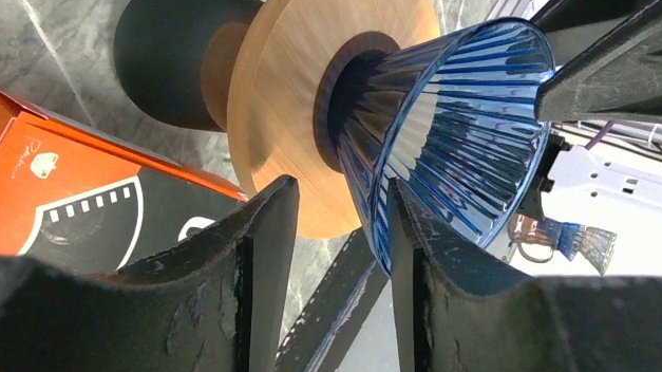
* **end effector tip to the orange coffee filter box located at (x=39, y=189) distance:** 0.13 m
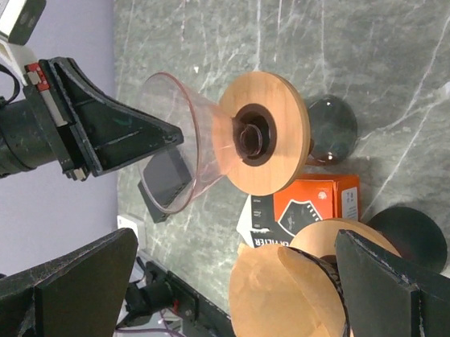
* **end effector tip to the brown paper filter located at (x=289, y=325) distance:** 0.17 m
